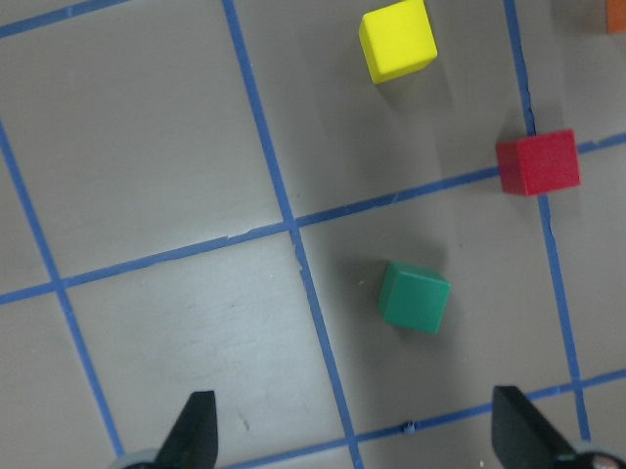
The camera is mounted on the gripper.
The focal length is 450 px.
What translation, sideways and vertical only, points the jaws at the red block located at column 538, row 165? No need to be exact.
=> Right: 174 millimeters; up: 91 millimeters.
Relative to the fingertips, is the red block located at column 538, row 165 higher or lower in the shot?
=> Higher.
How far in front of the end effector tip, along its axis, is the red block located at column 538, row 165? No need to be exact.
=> 235 millimeters.
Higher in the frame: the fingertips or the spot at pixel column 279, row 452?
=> The fingertips.
